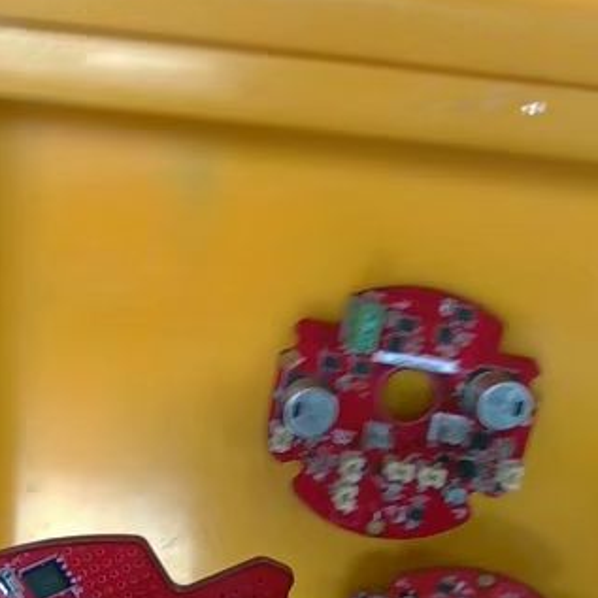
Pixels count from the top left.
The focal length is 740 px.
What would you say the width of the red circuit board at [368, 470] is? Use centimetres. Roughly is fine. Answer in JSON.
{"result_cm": 9}
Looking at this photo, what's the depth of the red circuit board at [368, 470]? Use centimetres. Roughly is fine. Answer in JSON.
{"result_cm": 26}
